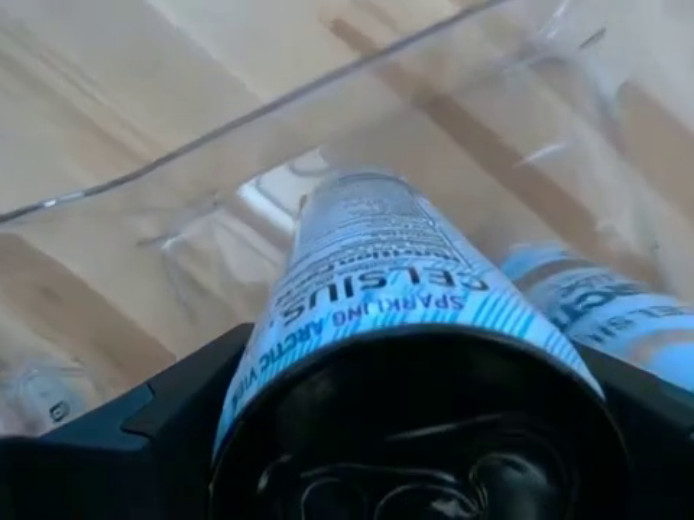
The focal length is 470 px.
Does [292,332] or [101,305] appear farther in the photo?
[101,305]

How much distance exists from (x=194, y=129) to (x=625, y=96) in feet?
0.650

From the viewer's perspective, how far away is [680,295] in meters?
0.221

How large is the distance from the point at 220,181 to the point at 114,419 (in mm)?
180

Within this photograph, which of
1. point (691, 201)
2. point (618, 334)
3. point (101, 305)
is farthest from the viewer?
point (101, 305)

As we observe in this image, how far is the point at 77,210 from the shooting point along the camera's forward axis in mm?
238

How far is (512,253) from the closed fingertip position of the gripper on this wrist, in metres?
0.135

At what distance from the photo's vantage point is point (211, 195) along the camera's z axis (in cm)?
23.1

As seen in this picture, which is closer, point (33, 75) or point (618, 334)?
point (618, 334)

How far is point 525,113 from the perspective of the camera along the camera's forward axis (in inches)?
8.31

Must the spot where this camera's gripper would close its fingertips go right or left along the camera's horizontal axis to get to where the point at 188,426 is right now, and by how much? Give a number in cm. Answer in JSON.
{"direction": "left", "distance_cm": 3.3}

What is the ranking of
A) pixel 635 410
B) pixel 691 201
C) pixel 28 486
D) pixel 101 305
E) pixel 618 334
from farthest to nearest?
1. pixel 101 305
2. pixel 691 201
3. pixel 618 334
4. pixel 635 410
5. pixel 28 486

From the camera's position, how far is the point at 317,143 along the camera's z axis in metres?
0.222

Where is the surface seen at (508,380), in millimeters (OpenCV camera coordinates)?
(24, 18, 69)

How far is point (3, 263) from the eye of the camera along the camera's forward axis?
0.812ft

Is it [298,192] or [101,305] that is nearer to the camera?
[298,192]

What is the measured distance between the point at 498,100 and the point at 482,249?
0.225 ft

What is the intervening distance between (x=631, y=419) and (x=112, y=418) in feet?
0.237

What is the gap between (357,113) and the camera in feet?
0.713

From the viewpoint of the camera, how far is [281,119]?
221 millimetres

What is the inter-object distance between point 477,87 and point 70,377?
260mm

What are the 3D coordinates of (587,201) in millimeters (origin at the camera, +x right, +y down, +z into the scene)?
(112, -27, 216)

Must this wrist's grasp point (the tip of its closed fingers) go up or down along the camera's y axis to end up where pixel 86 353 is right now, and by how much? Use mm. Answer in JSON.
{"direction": "down", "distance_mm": 33}

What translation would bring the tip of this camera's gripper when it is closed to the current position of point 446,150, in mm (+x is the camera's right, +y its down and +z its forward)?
(36, -69, 108)

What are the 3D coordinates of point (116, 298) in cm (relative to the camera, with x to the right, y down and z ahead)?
(-12.2, 2.0, 24.6)

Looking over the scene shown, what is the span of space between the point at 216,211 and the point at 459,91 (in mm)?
129

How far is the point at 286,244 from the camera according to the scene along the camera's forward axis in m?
0.233
